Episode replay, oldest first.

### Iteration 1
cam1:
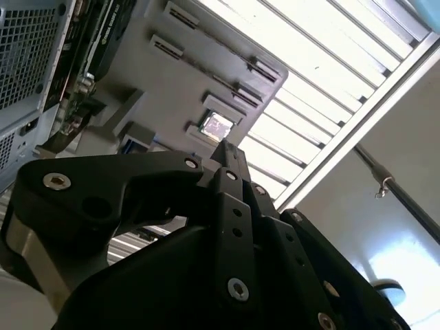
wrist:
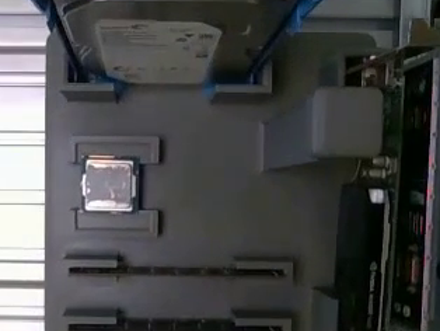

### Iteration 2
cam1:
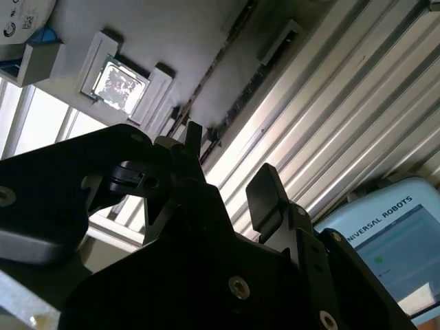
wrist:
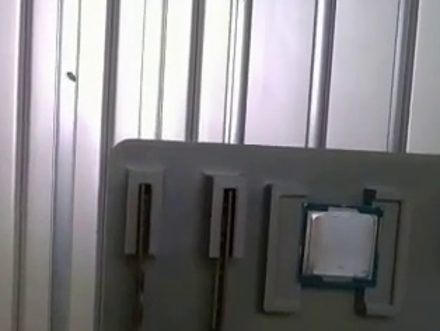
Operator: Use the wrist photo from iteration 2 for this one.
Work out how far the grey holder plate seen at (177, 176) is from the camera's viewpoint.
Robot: It's 25.4 cm away.
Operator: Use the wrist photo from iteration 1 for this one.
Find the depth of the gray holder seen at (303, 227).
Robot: Around 37.3 cm.
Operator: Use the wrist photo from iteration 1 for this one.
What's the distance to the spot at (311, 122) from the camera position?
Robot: It's about 24.5 cm away.
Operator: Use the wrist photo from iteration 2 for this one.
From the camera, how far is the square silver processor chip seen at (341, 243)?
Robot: Estimated at 25.7 cm.
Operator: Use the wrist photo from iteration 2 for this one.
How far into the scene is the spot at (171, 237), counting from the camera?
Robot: 25.3 cm from the camera.
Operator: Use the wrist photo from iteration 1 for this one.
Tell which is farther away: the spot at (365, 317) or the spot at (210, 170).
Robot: Probably the spot at (210, 170).
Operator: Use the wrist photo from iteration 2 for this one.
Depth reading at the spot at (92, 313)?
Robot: 25.7 cm.
